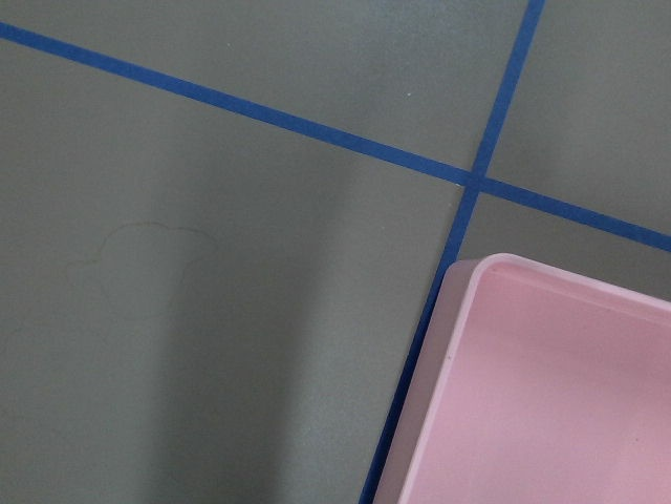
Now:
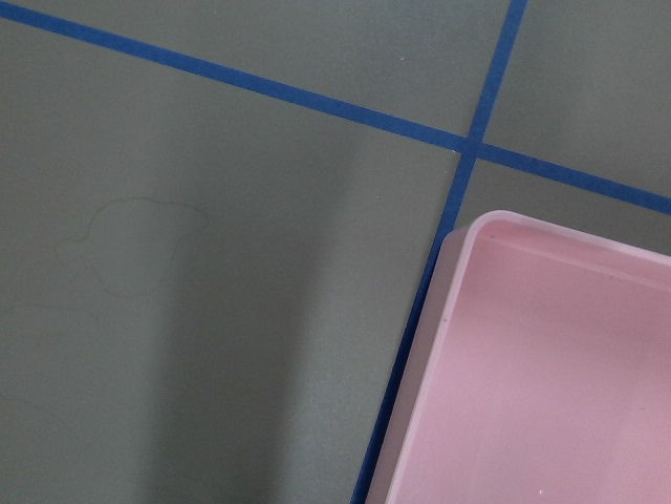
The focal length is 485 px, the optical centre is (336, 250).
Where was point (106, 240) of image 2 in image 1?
[116, 264]
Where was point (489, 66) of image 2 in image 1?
[493, 103]
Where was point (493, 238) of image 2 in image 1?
[494, 270]
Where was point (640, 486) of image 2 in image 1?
out of view
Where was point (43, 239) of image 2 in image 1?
[54, 261]
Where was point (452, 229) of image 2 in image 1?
[455, 260]
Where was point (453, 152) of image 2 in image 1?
[457, 186]
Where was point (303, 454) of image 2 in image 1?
[304, 477]
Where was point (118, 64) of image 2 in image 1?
[133, 92]
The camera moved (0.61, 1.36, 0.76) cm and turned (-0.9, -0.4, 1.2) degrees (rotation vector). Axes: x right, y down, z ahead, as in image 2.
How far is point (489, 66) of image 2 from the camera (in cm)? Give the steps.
Same point in image 1: (493, 103)
Lens distortion: small
Without the rotation = (493, 103) rotated by (0.9, 0.4, -1.2) degrees = (494, 91)
Shift in y = 91 - 66 = 25 px
Pixels from centre = 91 - 250 = -159 px
Depth = (focal length * move down - pixels from centre * move ahead) / shift = (485 * 1.36 - (-159) * 0.76) / 25 = (659.6 - (-120.84)) / 25 = 780.44 / 25 = 31.2 cm
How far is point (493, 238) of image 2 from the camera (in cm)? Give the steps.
Same point in image 1: (494, 270)
Lens distortion: small
Without the rotation = (494, 270) rotated by (0.9, 0.4, -1.2) degrees = (498, 259)
Shift in y = 259 - 238 = 21 px
Pixels from centre = 259 - 250 = 9 px
Depth = (focal length * move down - pixels from centre * move ahead) / shift = (485 * 1.36 - 9 * 0.76) / 21 = (659.6 - 6.84) / 21 = 652.76 / 21 = 31.1 cm
